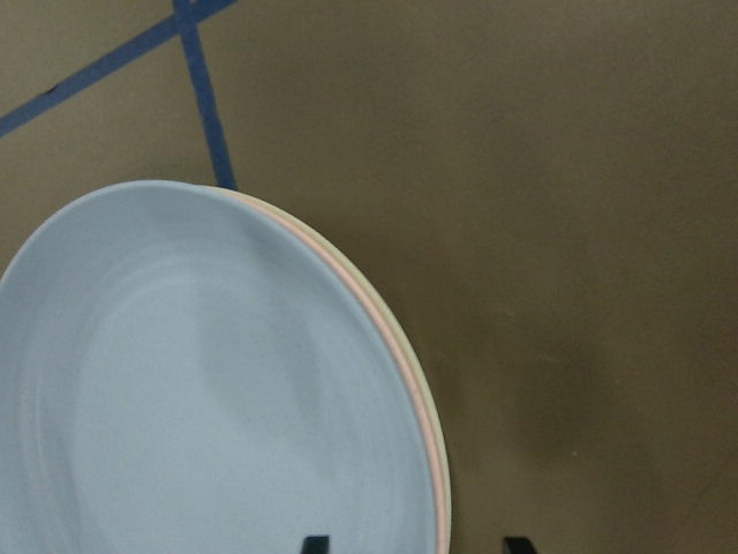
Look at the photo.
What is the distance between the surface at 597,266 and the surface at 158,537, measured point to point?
approx. 22.5 cm

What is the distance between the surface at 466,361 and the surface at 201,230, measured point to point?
approx. 11.7 cm

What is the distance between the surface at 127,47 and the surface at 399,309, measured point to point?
approx. 18.4 cm

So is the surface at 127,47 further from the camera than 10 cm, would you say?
yes

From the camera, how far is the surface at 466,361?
approx. 20.1 cm

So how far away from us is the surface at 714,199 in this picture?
approx. 16.9 cm

